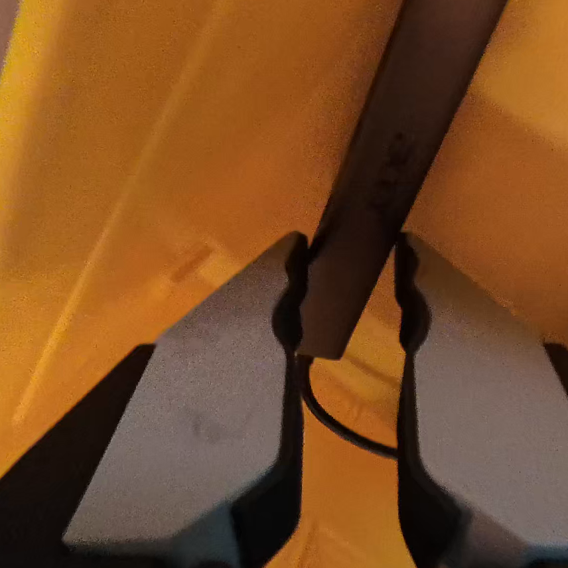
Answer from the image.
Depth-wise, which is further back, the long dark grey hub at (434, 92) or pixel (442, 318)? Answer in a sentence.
Of the two, the long dark grey hub at (434, 92) and pixel (442, 318), the farther is the long dark grey hub at (434, 92).

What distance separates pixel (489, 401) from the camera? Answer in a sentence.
Looking through the camera, pixel (489, 401) is about 7.9 cm away.

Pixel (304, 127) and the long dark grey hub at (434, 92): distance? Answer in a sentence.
The Euclidean distance from pixel (304, 127) to the long dark grey hub at (434, 92) measures 4.1 cm.

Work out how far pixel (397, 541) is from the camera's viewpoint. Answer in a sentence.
From the viewpoint of this photo, pixel (397, 541) is 18.1 cm away.

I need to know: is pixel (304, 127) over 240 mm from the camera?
No.

